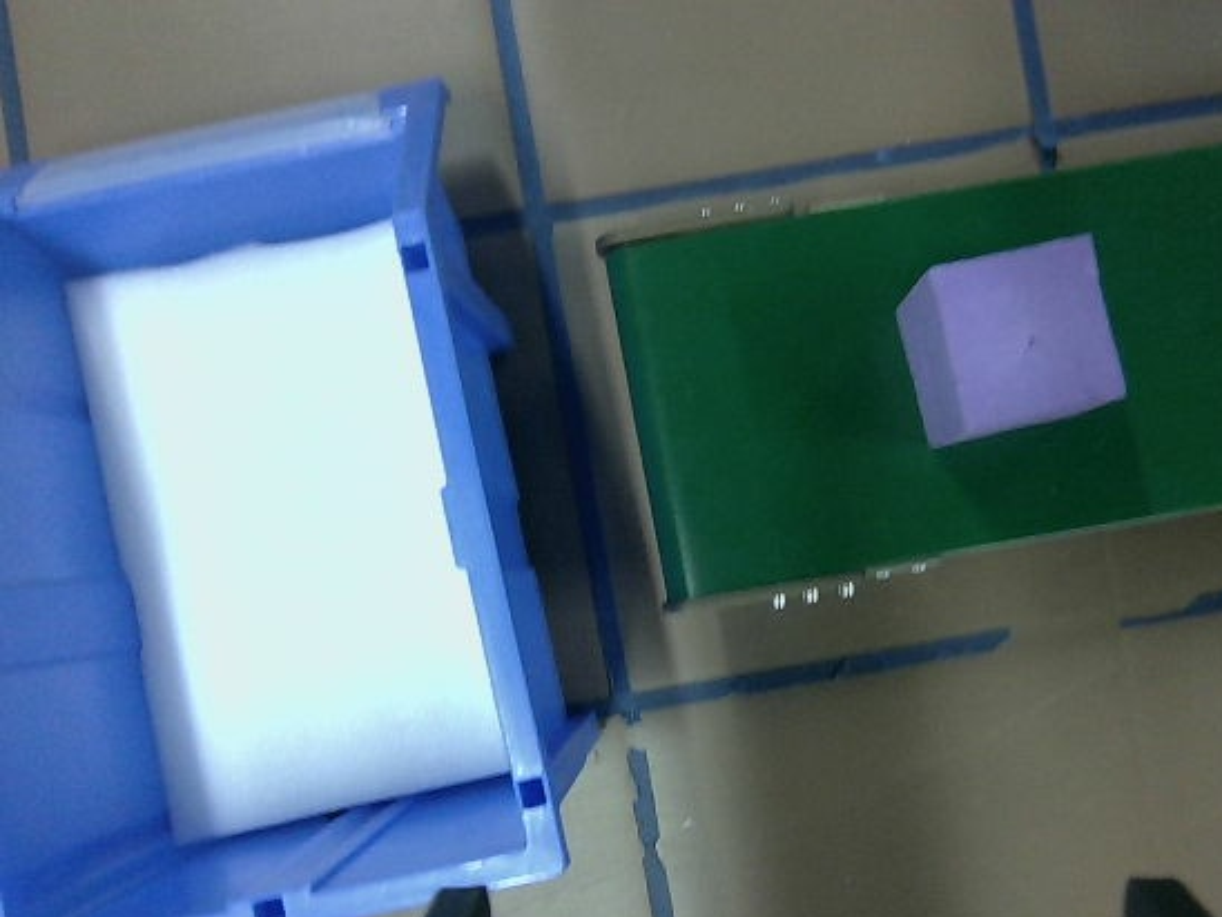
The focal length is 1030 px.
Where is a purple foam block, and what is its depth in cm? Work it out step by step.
Position in the image: (1009, 344)
Endpoints: (911, 362), (1107, 318)
Size in pixels = sqrt((1107 - 911)**2 + (362 - 318)**2) = 201 px
True size ~ 7.3 cm
Depth = focal length * true size / size in pixels = 1030 * 7.3 / 201 = 37.4 cm
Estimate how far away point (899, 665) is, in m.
0.486
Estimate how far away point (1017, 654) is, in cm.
48.5
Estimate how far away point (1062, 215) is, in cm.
41.8
